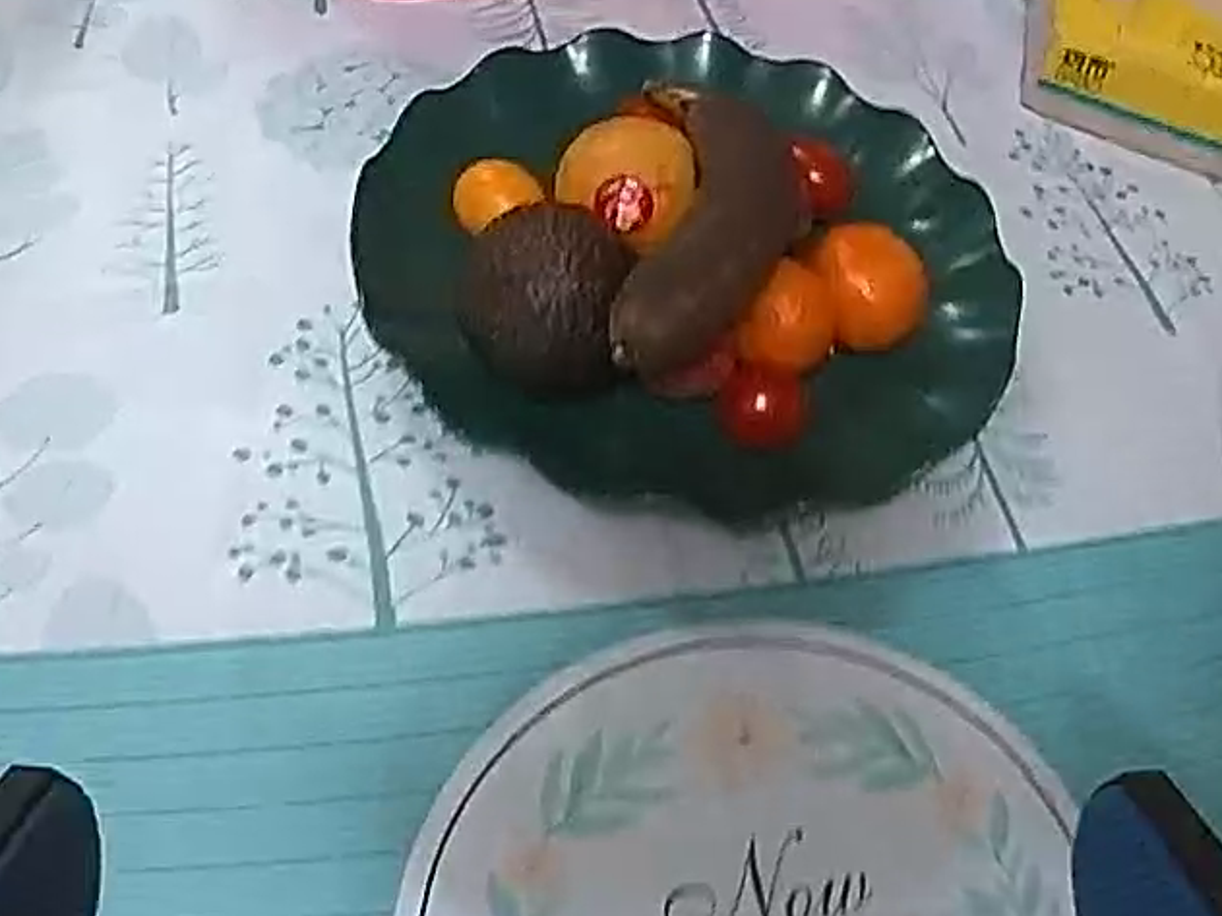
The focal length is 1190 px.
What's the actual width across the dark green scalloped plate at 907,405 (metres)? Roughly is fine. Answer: 0.24 metres or so.
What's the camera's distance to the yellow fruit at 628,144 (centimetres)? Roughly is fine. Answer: Roughly 39 centimetres.
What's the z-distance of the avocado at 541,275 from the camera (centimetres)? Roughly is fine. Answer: About 35 centimetres.
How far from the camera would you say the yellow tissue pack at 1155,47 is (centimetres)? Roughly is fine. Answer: The depth is 48 centimetres.
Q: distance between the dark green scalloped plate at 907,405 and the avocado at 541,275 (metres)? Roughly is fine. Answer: 0.14 metres or so.
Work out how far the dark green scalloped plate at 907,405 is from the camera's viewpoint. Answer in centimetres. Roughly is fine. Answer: Estimated at 40 centimetres.
